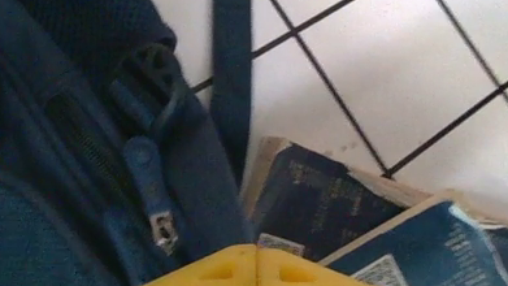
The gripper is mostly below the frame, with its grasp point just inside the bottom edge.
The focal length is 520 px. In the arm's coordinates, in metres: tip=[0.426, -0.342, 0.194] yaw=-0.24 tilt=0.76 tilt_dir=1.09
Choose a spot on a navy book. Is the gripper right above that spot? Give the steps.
Navy book: pixel (441, 246)
Where the gripper would land: (187, 253)
Error right in the image ≈ 0.137 m
Error up in the image ≈ 0.001 m
Image right, in the arm's axes = (cos(yaw), sin(yaw)) = (cos(-0.24), sin(-0.24)) = (0.971, -0.238)
Image up, in the arm's axes = (-sin(yaw), cos(yaw)) = (0.238, 0.971)
Move = error right * image right + error up * image up = 0.137 * (0.971, -0.238) + 0.001 * (0.238, 0.971) = (0.133, -0.032) m
Target = tip + move = (0.426, -0.342) + (0.133, -0.032) = (0.559, -0.374) m
Distance to move = sqrt(0.133^2 + (-0.032)^2) = 0.137 m
Lined up (within 0.02 m)? 0.137 >= 0.02, so no
